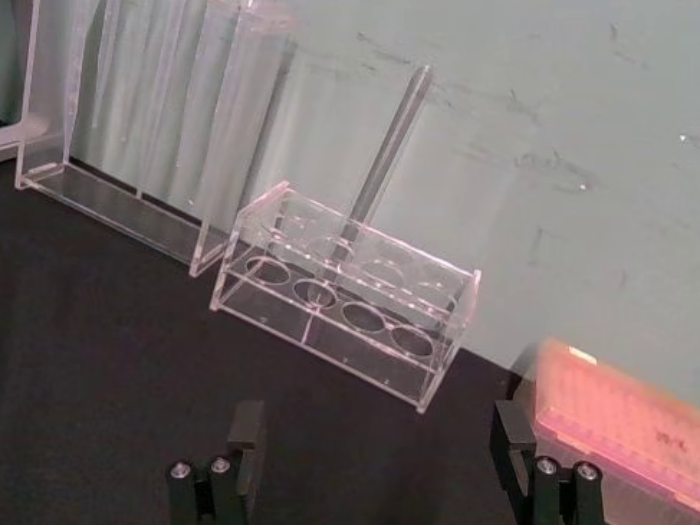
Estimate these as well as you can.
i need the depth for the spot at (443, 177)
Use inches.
15.5in.
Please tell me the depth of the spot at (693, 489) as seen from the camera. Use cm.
31.7cm.
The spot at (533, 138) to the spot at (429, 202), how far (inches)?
3.3in.
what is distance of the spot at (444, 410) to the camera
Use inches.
14.6in.
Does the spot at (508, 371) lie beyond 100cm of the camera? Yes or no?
No.
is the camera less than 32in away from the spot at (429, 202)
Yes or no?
Yes.
